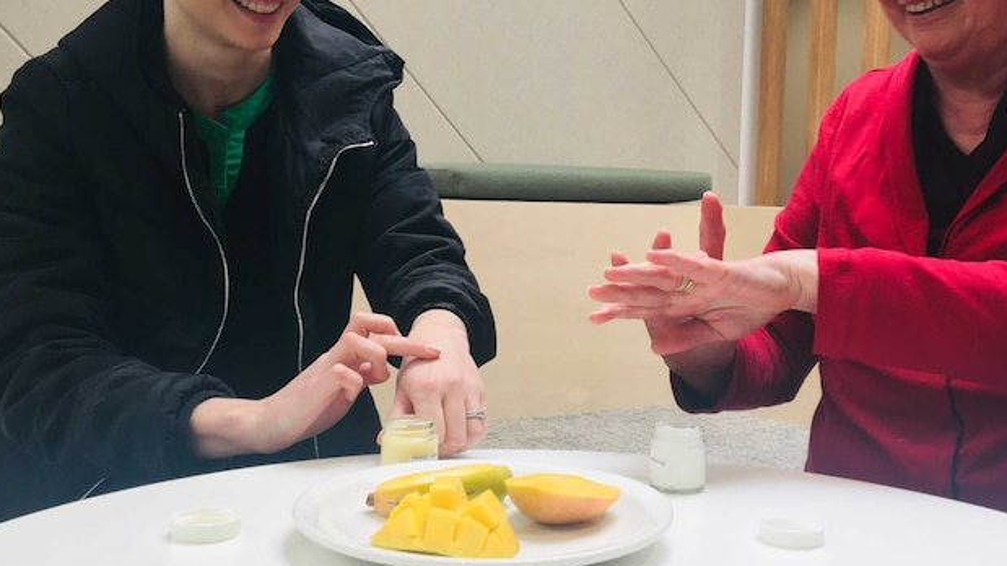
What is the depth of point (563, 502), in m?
0.822
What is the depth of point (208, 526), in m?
0.814
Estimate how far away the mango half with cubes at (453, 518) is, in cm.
74.3
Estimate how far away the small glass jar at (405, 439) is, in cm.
106.0
